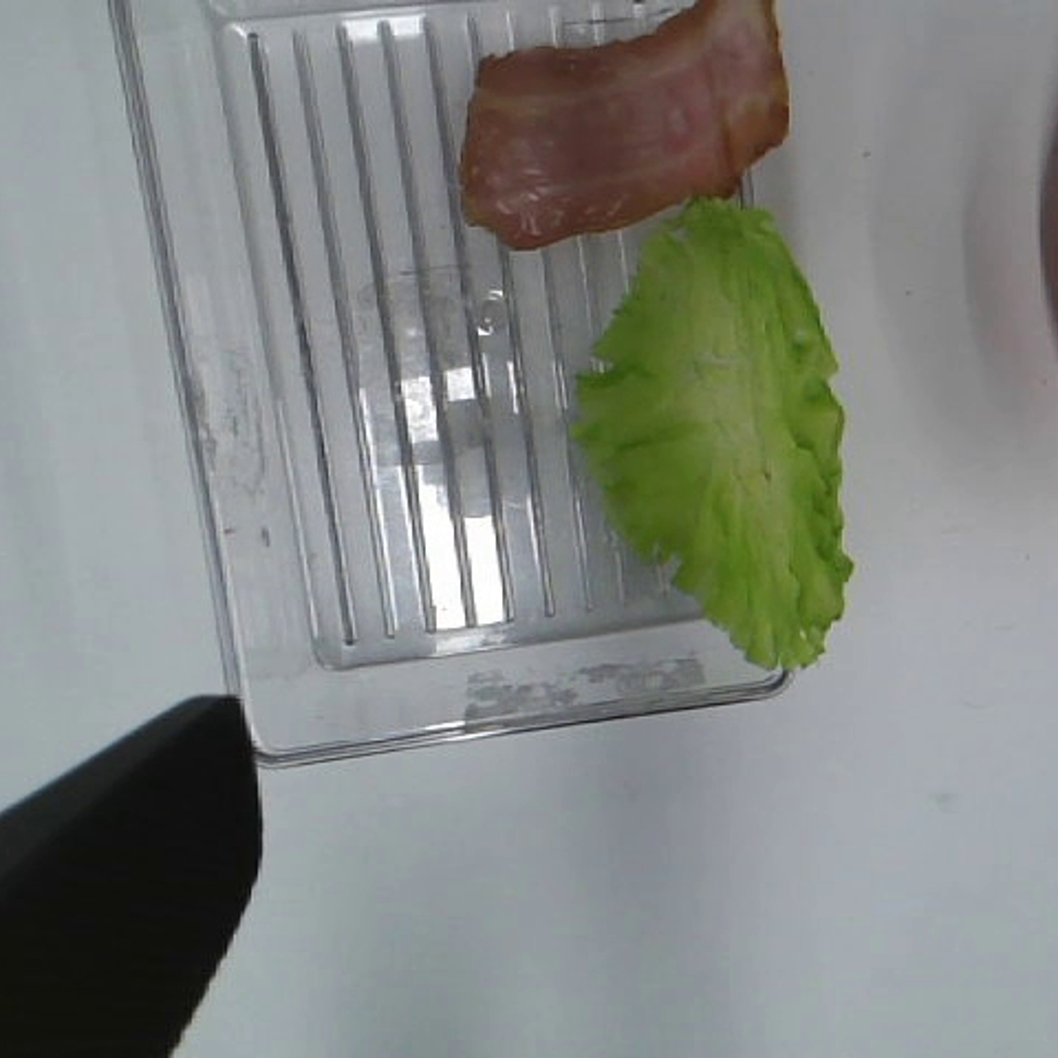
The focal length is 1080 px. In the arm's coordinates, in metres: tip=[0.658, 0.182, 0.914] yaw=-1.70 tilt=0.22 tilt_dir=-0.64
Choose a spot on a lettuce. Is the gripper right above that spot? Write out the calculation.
Lettuce: pixel (706, 430)
Spot straight below the gripper: (606, 485)
Gap right in the picture ≈ 0.025 m
Gap up in the picture ≈ 0.016 m
Picture right, in the arm's axes = (cos(yaw), sin(yaw)) = (cos(-1.70), sin(-1.70)) = (-0.129, -0.992)
Picture up, in the arm's axes = (-sin(yaw), cos(yaw)) = (0.992, -0.129)
Move = gap right × picture right + gap up × picture up = 0.025 × (-0.129, -0.992) + 0.016 × (0.992, -0.129) = (0.013, -0.027) m
New position = tip + move = (0.658, 0.182) + (0.013, -0.027) = (0.671, 0.155) m
Length of the move = √(0.013² + (-0.027)²) = 0.030 m
Lined up (within 0.02 m)? 0.030 ≥ 0.02, so no
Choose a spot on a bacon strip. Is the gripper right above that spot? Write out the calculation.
Bacon strip: pixel (585, 137)
Spot straight below the gripper: (606, 485)
Gap right in the picture ≈ -0.006 m
Gap up in the picture ≈ 0.090 m
Picture right, in the arm's axes = (cos(yaw), sin(yaw)) = (cos(-1.70), sin(-1.70)) = (-0.129, -0.992)
Picture up, in the arm's axes = (-sin(yaw), cos(yaw)) = (0.992, -0.129)
Move = gap right × picture right + gap up × picture up = -0.006 × (-0.129, -0.992) + 0.090 × (0.992, -0.129) = (0.090, -0.006) m
New position = tip + move = (0.658, 0.182) + (0.090, -0.006) = (0.748, 0.176) m
Length of the move = √(0.090² + (-0.006)²) = 0.090 m
Lined up (within 0.02 m)? 0.090 ≥ 0.02, so no
